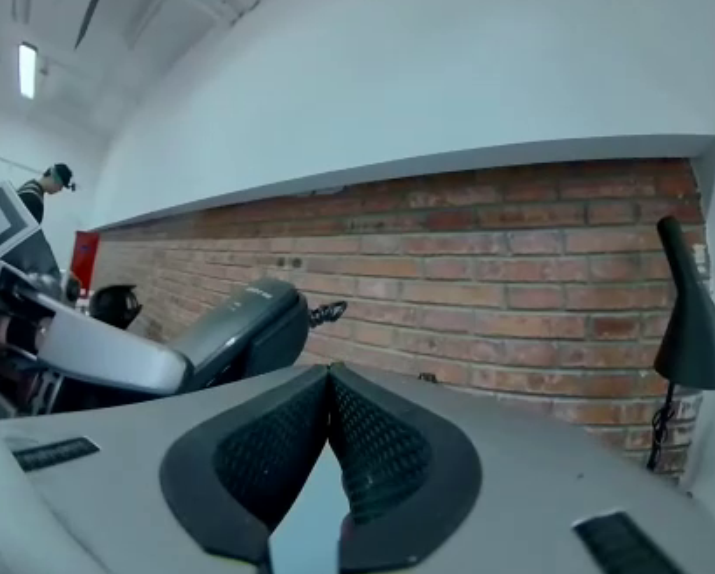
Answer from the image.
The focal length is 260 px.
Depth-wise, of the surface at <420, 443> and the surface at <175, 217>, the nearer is the surface at <420, 443>.
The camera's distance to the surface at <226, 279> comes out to 99 centimetres.
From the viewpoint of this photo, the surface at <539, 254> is 51 centimetres away.
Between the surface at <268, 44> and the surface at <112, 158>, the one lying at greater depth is the surface at <112, 158>.
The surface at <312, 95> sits 65 centimetres from the camera.
